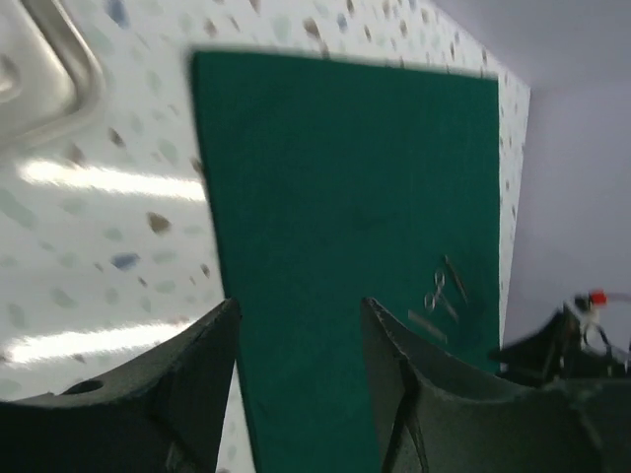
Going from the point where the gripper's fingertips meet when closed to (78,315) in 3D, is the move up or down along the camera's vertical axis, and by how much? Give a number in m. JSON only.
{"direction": "down", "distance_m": 0.031}

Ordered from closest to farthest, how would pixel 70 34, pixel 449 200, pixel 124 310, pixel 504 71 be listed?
pixel 70 34 < pixel 124 310 < pixel 449 200 < pixel 504 71

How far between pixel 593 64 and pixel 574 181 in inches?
8.66

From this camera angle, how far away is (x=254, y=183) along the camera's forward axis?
14.33 inches

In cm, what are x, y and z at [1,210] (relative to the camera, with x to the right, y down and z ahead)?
(-20.4, -1.9, 24.1)

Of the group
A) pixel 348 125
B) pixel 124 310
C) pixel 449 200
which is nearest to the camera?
pixel 124 310

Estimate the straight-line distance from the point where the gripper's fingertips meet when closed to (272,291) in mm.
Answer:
248

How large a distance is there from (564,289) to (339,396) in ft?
1.87

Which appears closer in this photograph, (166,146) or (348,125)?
(166,146)

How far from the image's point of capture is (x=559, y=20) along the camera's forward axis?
1.801 ft

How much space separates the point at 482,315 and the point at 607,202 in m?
0.32

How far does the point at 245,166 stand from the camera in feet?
1.16

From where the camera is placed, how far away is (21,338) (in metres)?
0.25

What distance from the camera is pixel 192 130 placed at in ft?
1.05

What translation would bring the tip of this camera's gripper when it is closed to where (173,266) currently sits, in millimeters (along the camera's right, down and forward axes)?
(-116, -2, 172)

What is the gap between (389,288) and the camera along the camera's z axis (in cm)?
52.7

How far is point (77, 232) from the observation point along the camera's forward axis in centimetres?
27.1

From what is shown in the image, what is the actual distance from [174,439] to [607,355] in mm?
636

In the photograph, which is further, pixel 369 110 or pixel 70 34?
pixel 369 110

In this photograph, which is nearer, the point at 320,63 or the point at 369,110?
the point at 320,63

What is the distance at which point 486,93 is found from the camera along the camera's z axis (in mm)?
667

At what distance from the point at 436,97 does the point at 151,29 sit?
1.325 ft

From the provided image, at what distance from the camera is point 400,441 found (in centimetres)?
8.1

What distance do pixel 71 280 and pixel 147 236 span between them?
61 millimetres

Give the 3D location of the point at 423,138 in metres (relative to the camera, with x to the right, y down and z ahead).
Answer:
(0.145, -0.144, 0.546)

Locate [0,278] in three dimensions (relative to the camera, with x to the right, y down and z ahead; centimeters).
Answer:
(-20.7, 2.5, 24.4)

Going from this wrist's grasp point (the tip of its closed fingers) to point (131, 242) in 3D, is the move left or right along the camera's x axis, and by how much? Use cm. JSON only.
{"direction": "left", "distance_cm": 13.9}
